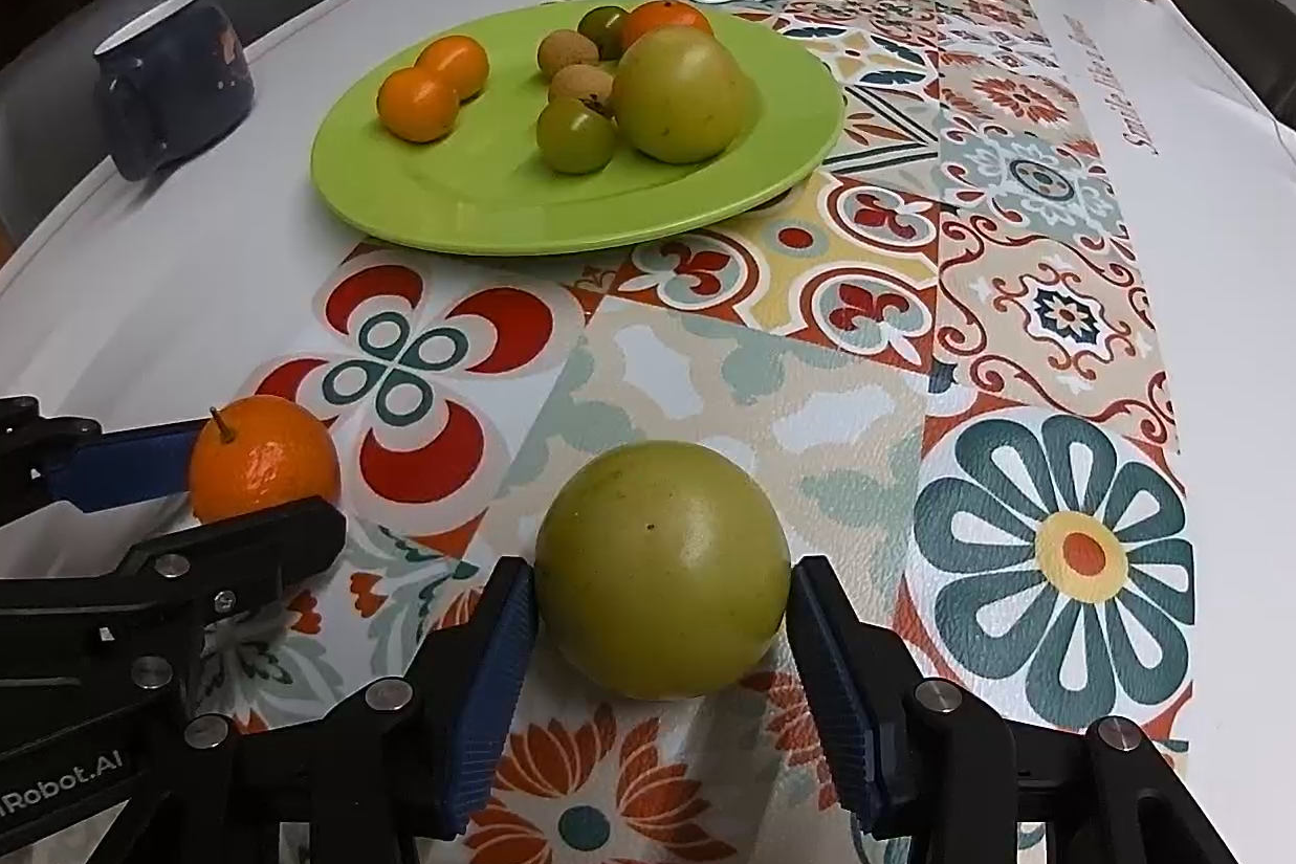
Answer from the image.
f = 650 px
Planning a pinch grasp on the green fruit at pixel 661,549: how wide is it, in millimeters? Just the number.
45
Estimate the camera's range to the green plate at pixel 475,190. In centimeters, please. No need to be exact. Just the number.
22
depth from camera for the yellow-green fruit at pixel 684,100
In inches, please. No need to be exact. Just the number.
8
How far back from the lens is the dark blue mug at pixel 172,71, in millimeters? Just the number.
230
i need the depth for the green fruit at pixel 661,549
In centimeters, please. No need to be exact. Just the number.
10
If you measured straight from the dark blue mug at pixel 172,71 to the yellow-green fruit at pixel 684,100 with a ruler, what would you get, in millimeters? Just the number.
272
